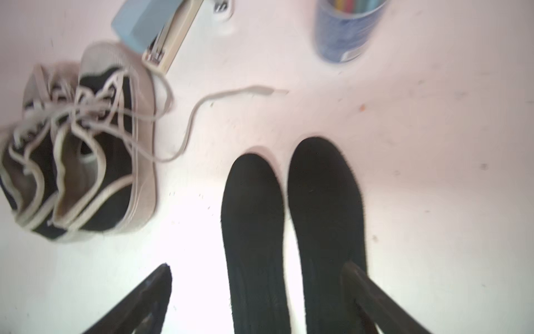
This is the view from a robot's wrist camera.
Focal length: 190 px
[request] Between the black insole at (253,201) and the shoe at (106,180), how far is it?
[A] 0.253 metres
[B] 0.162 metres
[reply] B
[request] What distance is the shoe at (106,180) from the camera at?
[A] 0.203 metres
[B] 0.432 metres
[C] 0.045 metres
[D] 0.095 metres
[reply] A
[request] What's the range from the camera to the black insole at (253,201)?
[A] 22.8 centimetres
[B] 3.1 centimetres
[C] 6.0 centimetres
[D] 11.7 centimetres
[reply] A
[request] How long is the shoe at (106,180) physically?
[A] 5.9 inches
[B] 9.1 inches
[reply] B
